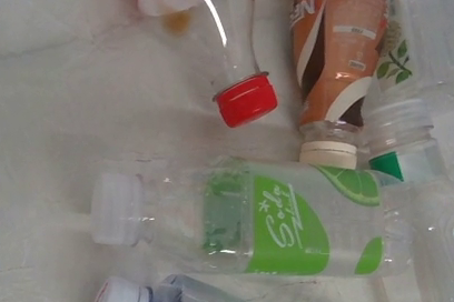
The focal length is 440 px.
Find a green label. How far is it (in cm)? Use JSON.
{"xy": [290, 234], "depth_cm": 19.5}
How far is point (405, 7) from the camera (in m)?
0.27
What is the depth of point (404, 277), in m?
0.29
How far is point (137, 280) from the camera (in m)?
0.23
